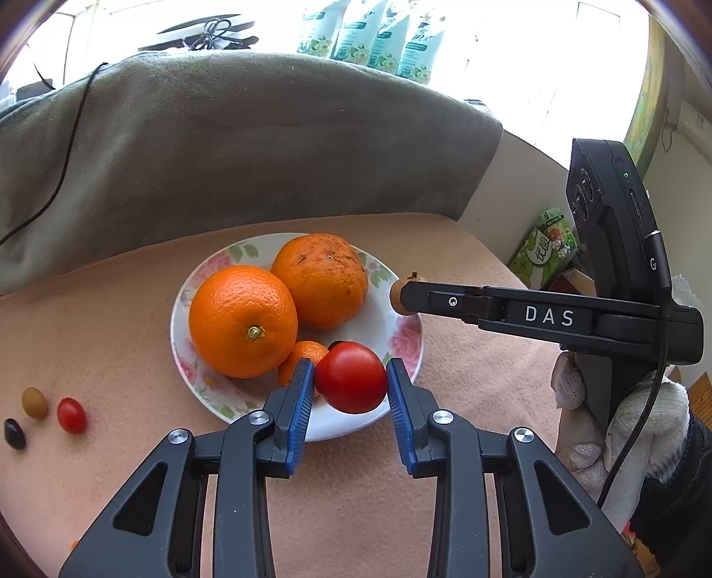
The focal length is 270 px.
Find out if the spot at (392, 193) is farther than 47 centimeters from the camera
no

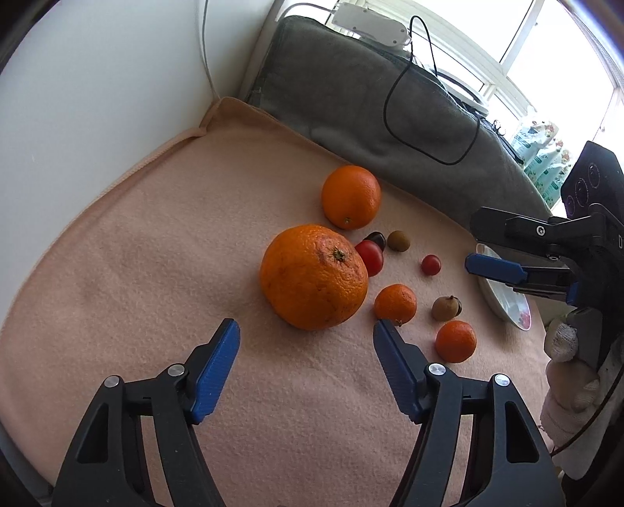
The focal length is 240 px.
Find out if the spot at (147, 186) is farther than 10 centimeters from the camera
yes

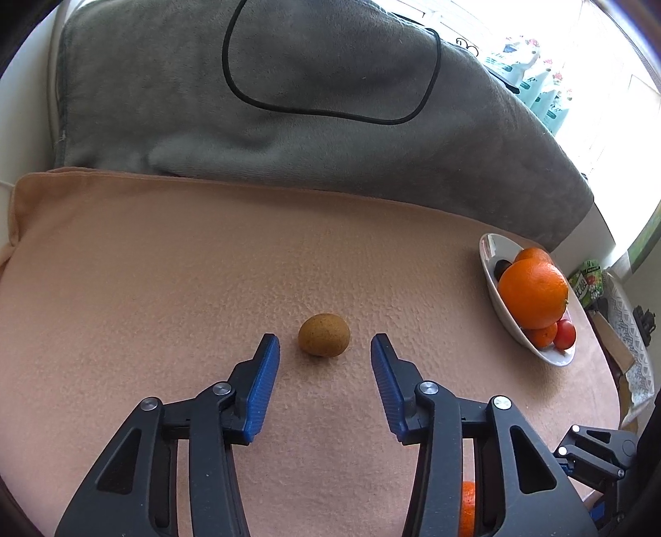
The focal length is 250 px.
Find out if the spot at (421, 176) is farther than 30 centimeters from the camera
no

